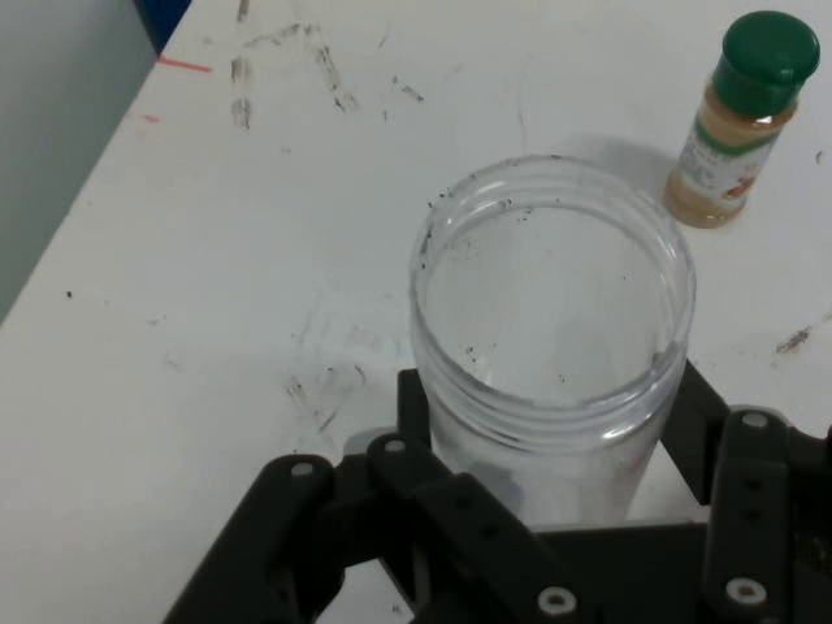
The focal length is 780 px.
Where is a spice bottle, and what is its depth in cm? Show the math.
Pixel: (770, 48)
Opposite edges: (703, 102), (776, 138)
Size in pixels = √((776 - 703)² + (138 - 102)²) = 81 px
Physical size ≈ 3.3 cm
Distance from the camera = focal length × physical size / size in pixels = 780 × 3.3 / 81 = 31.8 cm
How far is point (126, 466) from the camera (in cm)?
32.9
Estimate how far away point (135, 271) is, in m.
0.37
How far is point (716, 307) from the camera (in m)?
0.36
